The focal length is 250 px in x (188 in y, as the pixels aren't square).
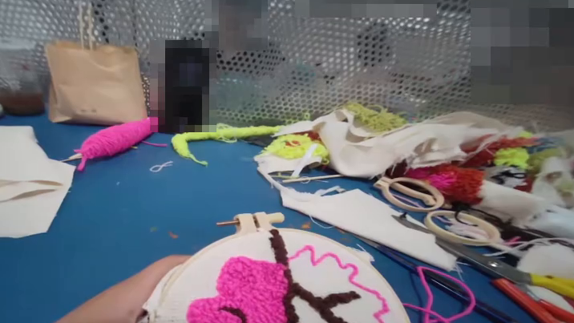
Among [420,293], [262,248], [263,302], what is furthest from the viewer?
[420,293]

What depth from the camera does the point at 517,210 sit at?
0.382 m

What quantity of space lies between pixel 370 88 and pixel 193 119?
2.816m

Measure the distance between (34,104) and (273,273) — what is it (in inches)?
19.71

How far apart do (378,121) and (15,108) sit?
586mm

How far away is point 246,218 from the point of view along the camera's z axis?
158 mm

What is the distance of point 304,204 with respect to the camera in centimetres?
31.6

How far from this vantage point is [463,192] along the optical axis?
1.293ft

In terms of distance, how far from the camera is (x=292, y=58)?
234.2cm

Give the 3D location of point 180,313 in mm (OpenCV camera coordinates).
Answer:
(-48, 97, 97)

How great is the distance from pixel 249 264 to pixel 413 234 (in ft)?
0.782

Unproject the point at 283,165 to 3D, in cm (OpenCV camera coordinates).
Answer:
(-0.7, 1.0, 39.3)

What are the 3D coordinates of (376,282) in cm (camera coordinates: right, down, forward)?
(5.9, 10.5, 17.1)

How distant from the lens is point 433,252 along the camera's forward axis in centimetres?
29.5

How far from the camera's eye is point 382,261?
0.862 ft

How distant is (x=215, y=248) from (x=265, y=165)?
0.872ft

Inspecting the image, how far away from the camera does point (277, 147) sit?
41.7 centimetres

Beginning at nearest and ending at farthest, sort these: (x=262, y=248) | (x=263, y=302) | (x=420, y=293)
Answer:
(x=263, y=302) < (x=262, y=248) < (x=420, y=293)

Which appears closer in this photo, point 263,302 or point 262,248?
point 263,302

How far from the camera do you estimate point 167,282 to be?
105mm

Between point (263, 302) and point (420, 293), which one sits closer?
point (263, 302)

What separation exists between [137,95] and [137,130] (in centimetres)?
9.5
